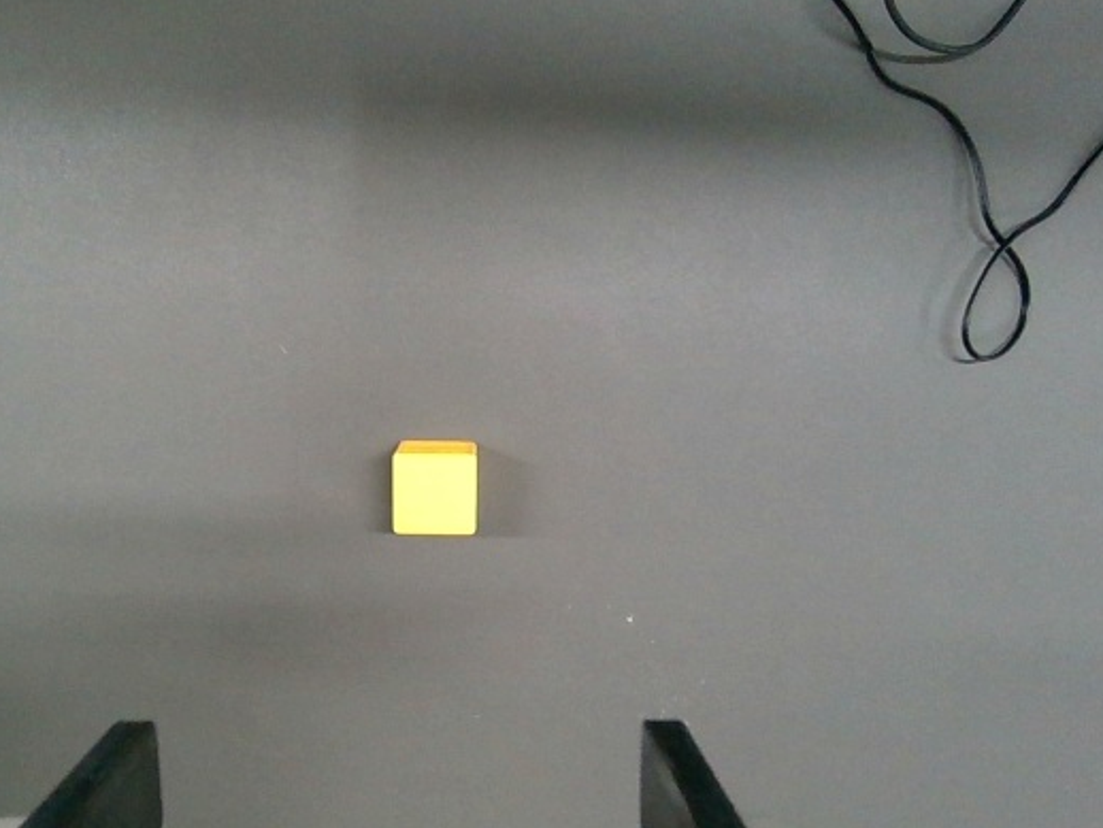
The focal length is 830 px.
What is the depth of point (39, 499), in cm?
55.9
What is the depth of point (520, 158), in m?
0.52
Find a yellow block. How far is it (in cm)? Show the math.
Position in the image: (435, 475)
Endpoints: (392, 488), (475, 488)
Size in pixels = 475 - 392 = 83 px
Real size ≈ 4.9 cm
Distance from the camera = focal length · real size / size in pixels = 830 · 4.9 / 83 = 49.0 cm
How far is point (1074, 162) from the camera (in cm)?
50.8
